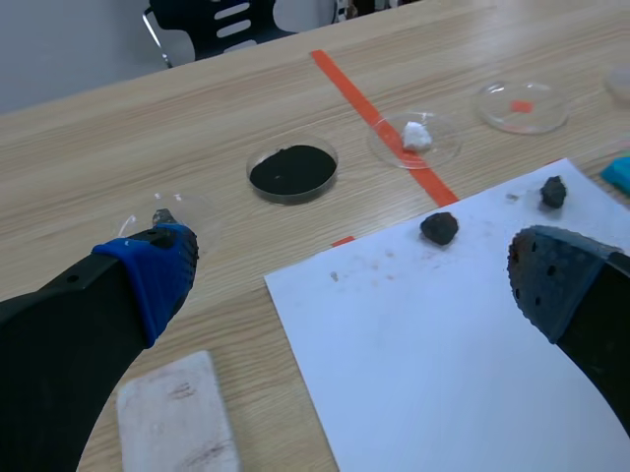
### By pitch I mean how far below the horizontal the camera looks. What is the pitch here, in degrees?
51

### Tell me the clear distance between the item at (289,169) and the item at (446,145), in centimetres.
3.8

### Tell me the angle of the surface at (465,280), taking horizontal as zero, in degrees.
0

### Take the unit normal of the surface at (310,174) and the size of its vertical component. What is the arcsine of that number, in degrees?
87

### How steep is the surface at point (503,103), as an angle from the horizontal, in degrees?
0

